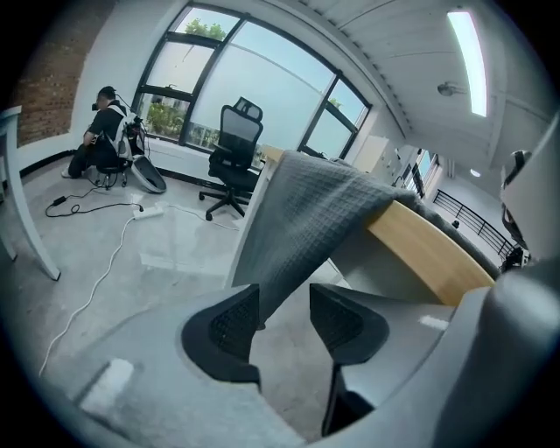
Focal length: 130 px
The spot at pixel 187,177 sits 1428 millimeters from the camera.
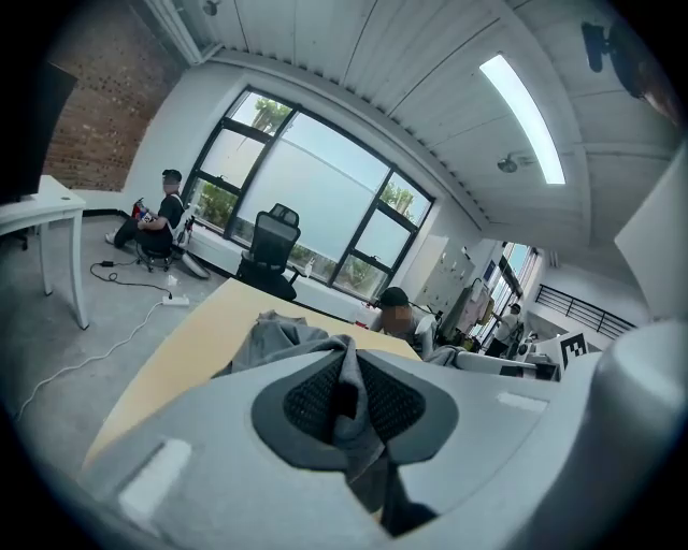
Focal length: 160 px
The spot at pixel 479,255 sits 2726 millimeters from the camera.
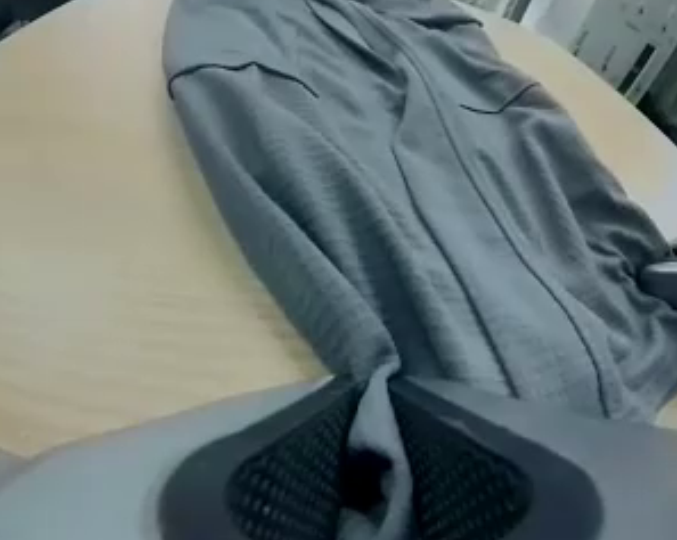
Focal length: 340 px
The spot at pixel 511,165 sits 203 millimeters from the camera.
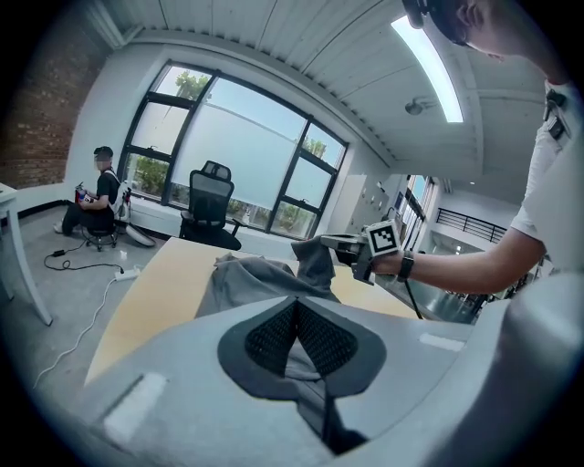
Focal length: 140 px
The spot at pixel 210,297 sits 230 millimeters from the camera.
